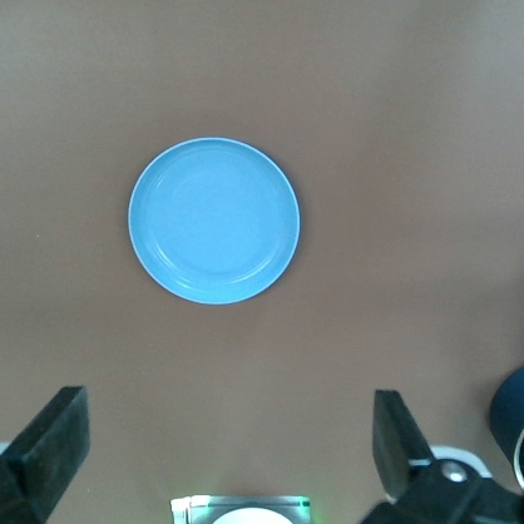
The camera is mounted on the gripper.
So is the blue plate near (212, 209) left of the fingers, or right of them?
left
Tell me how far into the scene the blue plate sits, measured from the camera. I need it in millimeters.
579 millimetres
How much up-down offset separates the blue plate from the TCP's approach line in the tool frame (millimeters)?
up: 29 millimetres
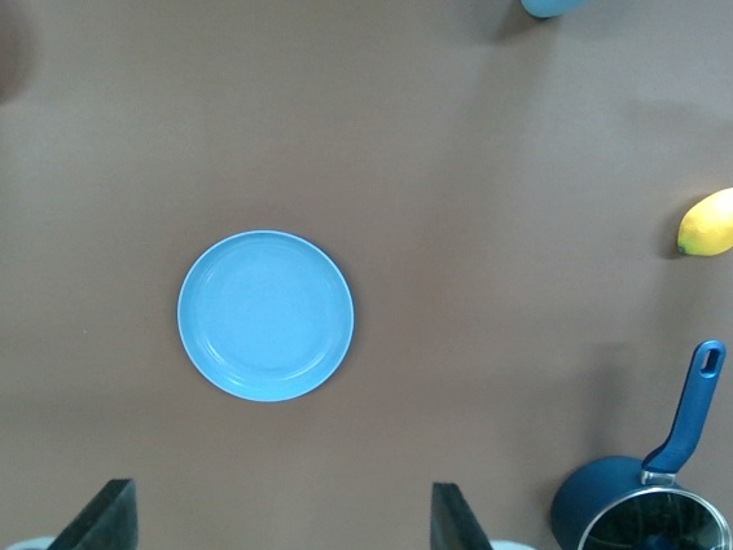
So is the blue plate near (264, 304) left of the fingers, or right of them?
left
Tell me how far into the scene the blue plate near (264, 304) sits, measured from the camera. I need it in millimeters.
582 millimetres
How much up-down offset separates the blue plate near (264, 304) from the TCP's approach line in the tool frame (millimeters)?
up: 20 millimetres
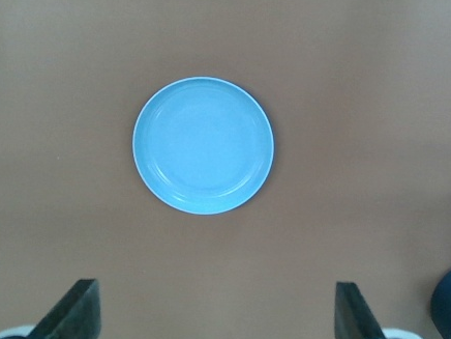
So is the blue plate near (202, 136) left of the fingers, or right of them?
left
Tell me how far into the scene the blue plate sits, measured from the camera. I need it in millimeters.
580 millimetres
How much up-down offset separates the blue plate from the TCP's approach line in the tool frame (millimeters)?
up: 25 millimetres
